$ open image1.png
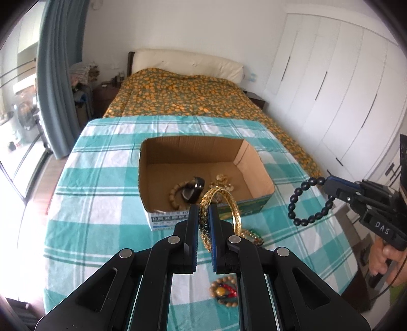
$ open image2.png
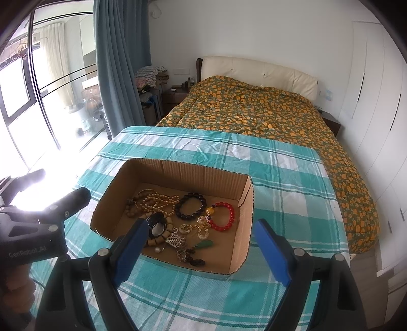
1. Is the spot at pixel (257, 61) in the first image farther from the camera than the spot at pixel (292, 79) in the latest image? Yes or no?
yes
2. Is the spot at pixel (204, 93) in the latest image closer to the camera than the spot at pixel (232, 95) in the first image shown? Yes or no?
yes
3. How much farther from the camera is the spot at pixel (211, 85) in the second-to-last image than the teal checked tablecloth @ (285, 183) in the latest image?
1.53 meters
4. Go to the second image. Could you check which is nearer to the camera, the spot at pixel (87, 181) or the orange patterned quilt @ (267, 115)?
the spot at pixel (87, 181)
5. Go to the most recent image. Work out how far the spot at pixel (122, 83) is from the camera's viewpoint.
1.35 meters
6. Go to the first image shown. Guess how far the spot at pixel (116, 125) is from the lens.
0.55 meters
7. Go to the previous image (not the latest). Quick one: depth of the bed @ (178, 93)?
1.68 meters
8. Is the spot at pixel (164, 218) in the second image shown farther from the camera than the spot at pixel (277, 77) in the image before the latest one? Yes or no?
no
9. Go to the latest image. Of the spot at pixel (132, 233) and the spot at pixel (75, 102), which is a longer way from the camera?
the spot at pixel (75, 102)
